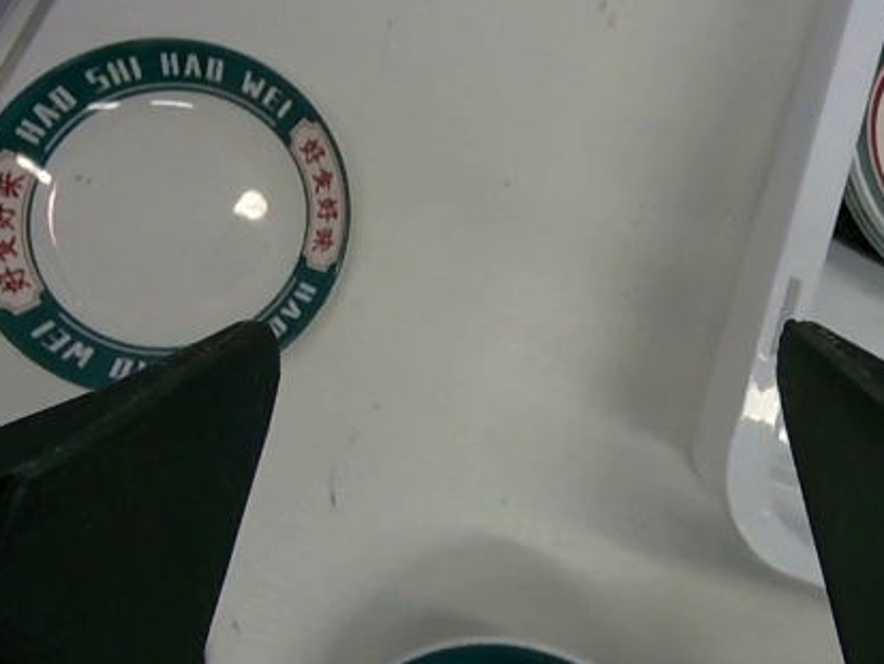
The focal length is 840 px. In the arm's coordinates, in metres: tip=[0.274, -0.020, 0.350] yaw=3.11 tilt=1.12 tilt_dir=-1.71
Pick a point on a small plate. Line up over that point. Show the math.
Small plate: pixel (155, 195)
Going straight down, the gripper lands at: (416, 406)
Gap right in the image ≈ -0.149 m
Gap up in the image ≈ 0.114 m
Image right, in the arm's axes = (cos(yaw), sin(yaw)) = (cos(3.11), sin(3.11)) = (-1.000, 0.032)
Image up, in the arm's axes = (-sin(yaw), cos(yaw)) = (-0.032, -1.000)
Move = gap right · image right + gap up · image up = -0.149 · (-1.000, 0.032) + 0.114 · (-0.032, -1.000) = (0.145, -0.119) m
New position = tip + move = (0.274, -0.020) + (0.145, -0.119) = (0.419, -0.139) m
Length of the move = √(0.145² + (-0.119)²) = 0.188 m
Lined up to begin with (within 0.02 m)? 0.188 ≥ 0.02, so no
